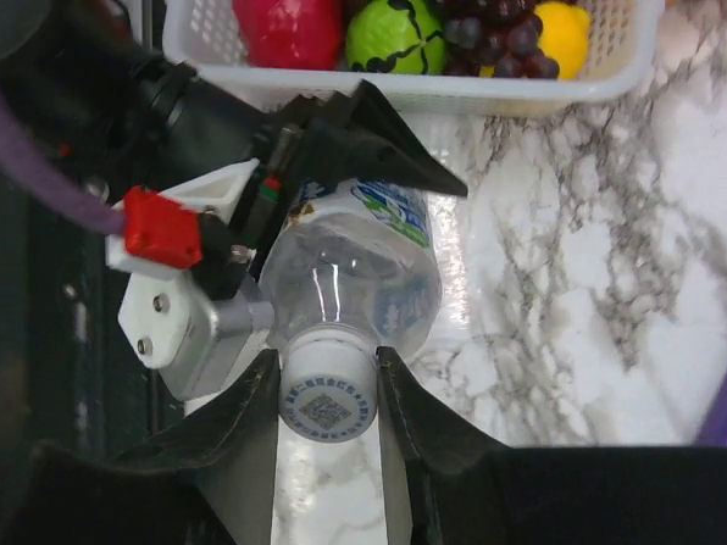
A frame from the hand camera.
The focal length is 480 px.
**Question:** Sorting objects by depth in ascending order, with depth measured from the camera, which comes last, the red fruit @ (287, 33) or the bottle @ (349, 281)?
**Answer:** the red fruit

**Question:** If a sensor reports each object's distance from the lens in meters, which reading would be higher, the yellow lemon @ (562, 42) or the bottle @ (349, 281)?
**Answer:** the yellow lemon

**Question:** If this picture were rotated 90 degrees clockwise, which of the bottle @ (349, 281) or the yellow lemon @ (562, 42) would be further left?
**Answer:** the bottle

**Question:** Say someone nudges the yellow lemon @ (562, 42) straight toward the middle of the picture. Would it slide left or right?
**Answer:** left

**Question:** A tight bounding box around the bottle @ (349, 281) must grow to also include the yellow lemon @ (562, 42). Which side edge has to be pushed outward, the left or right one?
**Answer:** right

